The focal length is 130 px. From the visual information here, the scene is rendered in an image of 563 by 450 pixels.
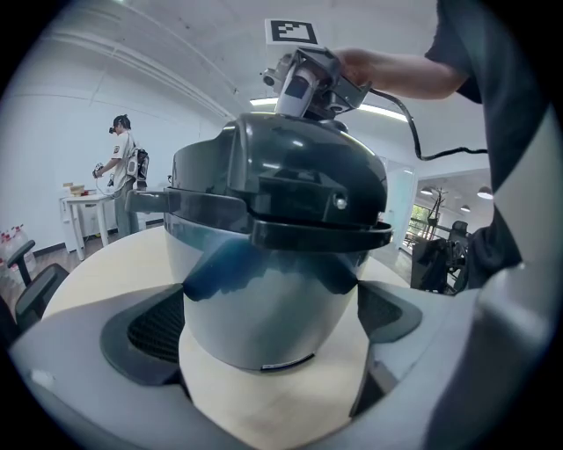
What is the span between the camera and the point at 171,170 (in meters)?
2.332

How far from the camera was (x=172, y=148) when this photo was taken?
2.186m

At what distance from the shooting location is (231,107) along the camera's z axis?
10.172ft

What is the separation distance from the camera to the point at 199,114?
2.481 m

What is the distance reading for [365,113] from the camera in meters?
2.683

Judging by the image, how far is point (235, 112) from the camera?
331.5 centimetres

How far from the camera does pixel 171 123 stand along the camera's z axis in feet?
6.367

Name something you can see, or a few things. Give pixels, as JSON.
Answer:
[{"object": "black handle", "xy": [263, 229]}, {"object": "pressure cooker", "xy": [256, 280]}]

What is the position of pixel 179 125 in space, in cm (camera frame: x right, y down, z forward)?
(-219.7, -218.1, 211.5)

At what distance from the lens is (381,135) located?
2753mm
